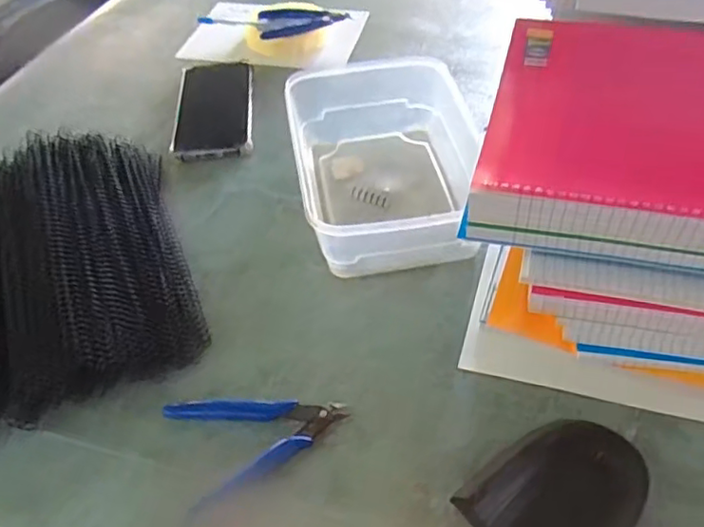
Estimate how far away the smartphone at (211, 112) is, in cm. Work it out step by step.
Edges: (211, 64), (211, 158)
Physical size across the view ≈ 10.2 cm
Apparent size = 158 − 64 = 94 px
Focal length ≈ 620 px
Depth = focal length × physical size ÷ apparent size = 620 × 10.2 ÷ 94 = 67.3 cm
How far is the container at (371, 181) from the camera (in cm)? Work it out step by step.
Edges: (380, 60), (380, 274)
Physical size across the view ≈ 19.2 cm
Apparent size = 274 − 60 = 214 px
Depth = focal length × physical size ÷ apparent size = 620 × 19.2 ÷ 214 = 55.6 cm
